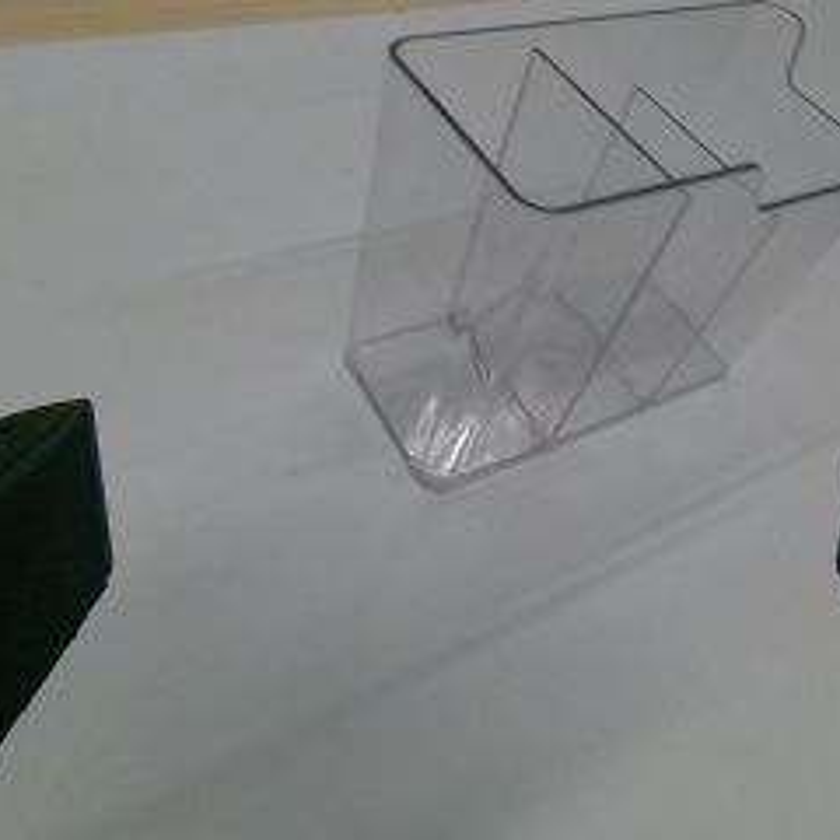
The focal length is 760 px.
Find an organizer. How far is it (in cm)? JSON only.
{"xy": [677, 201], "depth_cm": 15.4}
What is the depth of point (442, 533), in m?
0.209
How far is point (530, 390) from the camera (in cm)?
19.2
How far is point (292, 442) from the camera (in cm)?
21.8
